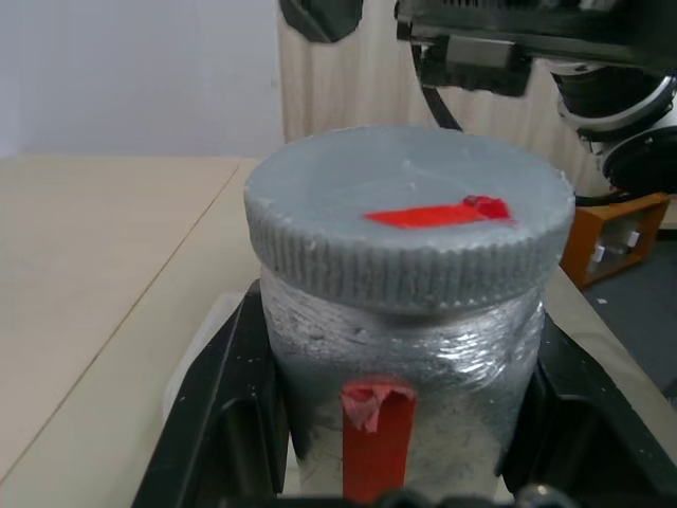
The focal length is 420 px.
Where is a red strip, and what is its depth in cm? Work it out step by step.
Position in the image: (476, 209)
Endpoints: (368, 218), (506, 207)
Span in pixels = sqrt((506 - 368)**2 + (218 - 207)**2) = 138 px
True span ~ 1.9 cm
Distance = focal length * true span / span in pixels = 420 * 1.9 / 138 = 5.8 cm
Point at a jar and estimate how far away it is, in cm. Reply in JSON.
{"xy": [370, 316], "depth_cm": 5.3}
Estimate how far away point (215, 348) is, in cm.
6.7
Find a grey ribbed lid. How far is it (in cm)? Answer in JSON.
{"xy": [398, 164], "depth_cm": 6.6}
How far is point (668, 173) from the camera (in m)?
0.256
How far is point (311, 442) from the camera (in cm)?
6.9
